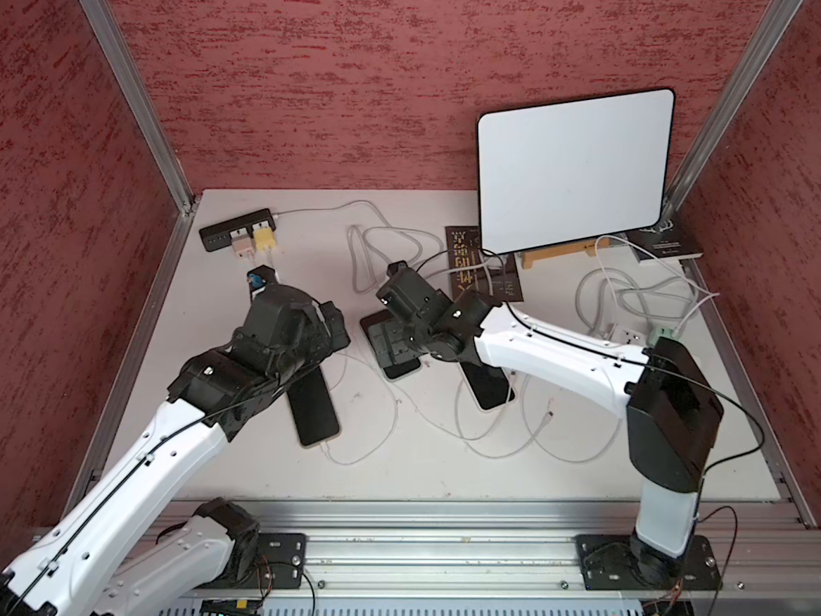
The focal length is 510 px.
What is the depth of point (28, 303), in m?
0.76
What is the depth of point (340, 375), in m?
0.94
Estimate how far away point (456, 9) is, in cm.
90.7
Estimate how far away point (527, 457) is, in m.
0.86
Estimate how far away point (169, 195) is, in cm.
121.9
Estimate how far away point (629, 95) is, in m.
0.96
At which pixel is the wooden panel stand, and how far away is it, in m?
(528, 260), 1.082 m
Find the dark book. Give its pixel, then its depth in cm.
(467, 262), 109.8 cm
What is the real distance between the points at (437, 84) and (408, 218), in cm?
32.9
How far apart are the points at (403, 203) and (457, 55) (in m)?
0.39
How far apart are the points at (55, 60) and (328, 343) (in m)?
0.64
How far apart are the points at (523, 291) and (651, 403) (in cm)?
61.0
